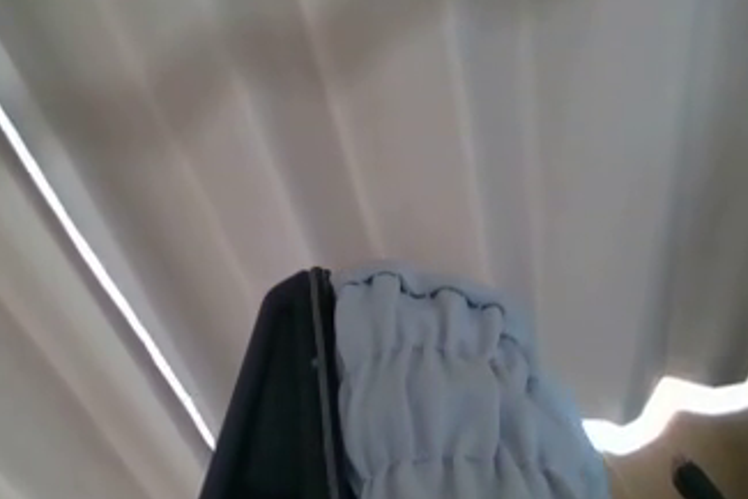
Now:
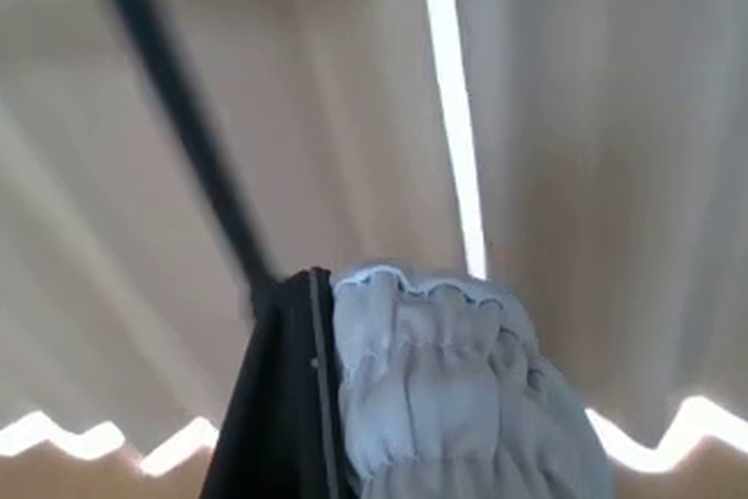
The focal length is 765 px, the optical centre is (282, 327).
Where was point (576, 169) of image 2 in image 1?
[235, 300]
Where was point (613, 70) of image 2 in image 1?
[223, 215]
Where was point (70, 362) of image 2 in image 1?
out of view
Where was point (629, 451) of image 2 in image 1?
out of view
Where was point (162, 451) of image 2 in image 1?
out of view
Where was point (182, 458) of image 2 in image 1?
out of view
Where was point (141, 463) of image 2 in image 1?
out of view
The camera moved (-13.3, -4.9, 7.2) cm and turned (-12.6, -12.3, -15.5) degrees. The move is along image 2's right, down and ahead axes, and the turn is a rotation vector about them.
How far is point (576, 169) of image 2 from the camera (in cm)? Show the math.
In image 1: (235, 300)
Lens distortion: small
With the camera's turn undone = (235, 300) rotated by (12.6, 12.3, 15.5) degrees = (433, 138)
Disparity in x = 433 - 576 = -143 px
Pixels from centre = 433 - 282 = 151 px
Depth = (focal length · move right - pixels from centre · move ahead) / disparity = (765 · (-13.3) - 151 · 7.2) / (-143) = (-10174.5 - 1087.2) / (-143) = -11261.7 / (-143) = 78.8 cm
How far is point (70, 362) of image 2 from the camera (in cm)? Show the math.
In image 1: out of view, so can't triangulate
Depth by eye ≈ 123.0 cm
